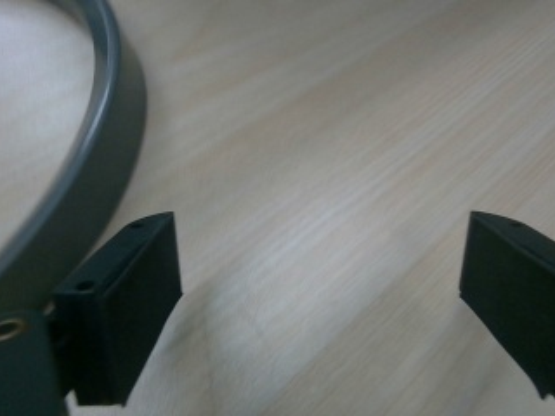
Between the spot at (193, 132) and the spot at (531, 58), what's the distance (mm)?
About 162mm.
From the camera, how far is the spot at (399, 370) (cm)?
Looks like 11cm.
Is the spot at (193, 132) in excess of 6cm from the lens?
yes
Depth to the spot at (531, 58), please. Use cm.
I'd say 17cm.
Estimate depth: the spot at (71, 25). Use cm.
Depth: 19cm.
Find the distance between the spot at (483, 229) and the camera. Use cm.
The camera is 9cm from the spot at (483, 229).
